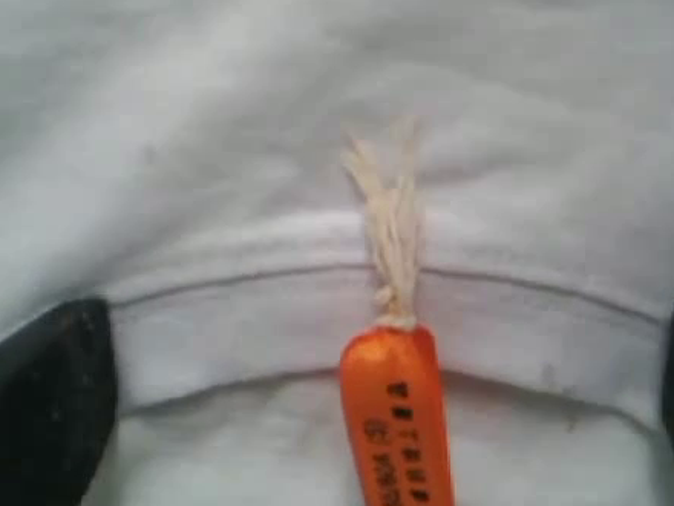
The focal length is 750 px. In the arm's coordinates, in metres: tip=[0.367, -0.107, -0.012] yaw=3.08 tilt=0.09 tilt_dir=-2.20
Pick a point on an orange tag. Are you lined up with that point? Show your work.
Orange tag: at (399, 473)
Spot straight below the gripper: (396, 355)
Error right in the picture ≈ 0.000 m
Error up in the picture ≈ -0.013 m
Picture right, in the arm's axes = (cos(yaw), sin(yaw)) = (cos(3.08), sin(3.08)) = (-0.998, 0.062)
Picture up, in the arm's axes = (-sin(yaw), cos(yaw)) = (-0.062, -0.998)
Move = error right × picture right + error up × picture up = 0.000 × (-0.998, 0.062) + (-0.013) × (-0.062, -0.998) = (0.001, 0.013) m
Target = tip + move = (0.367, -0.107) + (0.001, 0.013) = (0.368, -0.094) m
Length of the move = √(0.001² + 0.013²) = 0.013 m
Lined up (within 0.02 m)? 0.013 < 0.02, so yes
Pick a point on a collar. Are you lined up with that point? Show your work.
Collar: at (543, 327)
Spot straight below the gripper: (396, 355)
Error right in the picture ≈ 0.024 m
Error up in the picture ≈ 0.003 m
Picture right, in the arm's axes = (cos(yaw), sin(yaw)) = (cos(3.08), sin(3.08)) = (-0.998, 0.062)
Picture up, in the arm's axes = (-sin(yaw), cos(yaw)) = (-0.062, -0.998)
Move = error right × picture right + error up × picture up = 0.024 × (-0.998, 0.062) + 0.003 × (-0.062, -0.998) = (-0.024, -0.002) m
Target = tip + move = (0.367, -0.107) + (-0.024, -0.002) = (0.343, -0.109) m
Length of the move = √((-0.024)² + (-0.002)²) = 0.024 m
Lined up (within 0.02 m)? 0.024 ≥ 0.02, so no
